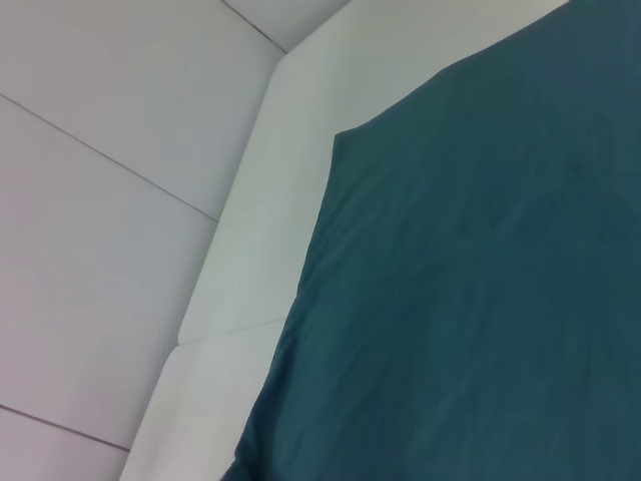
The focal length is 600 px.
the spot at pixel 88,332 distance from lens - 0.867 metres
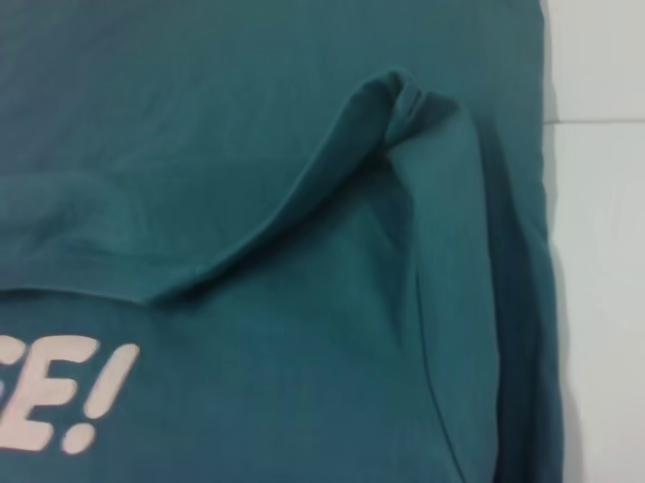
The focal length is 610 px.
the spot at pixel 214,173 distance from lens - 0.336 metres
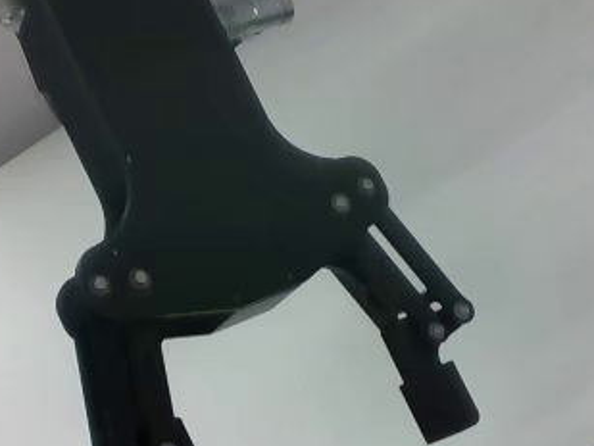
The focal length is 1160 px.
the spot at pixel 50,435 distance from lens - 0.546 metres
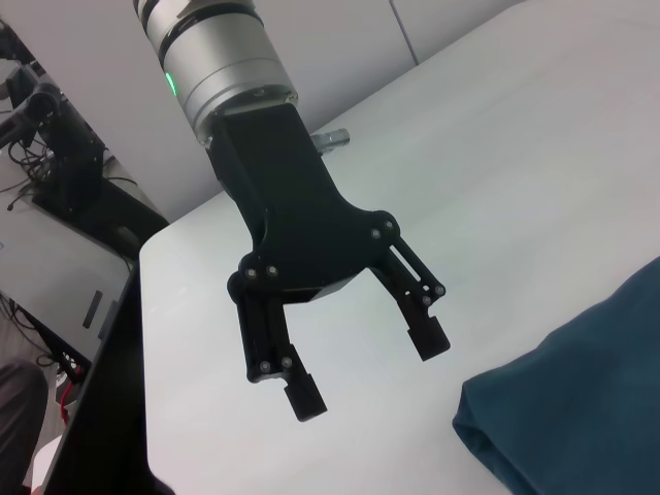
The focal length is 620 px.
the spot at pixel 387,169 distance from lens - 0.657 metres
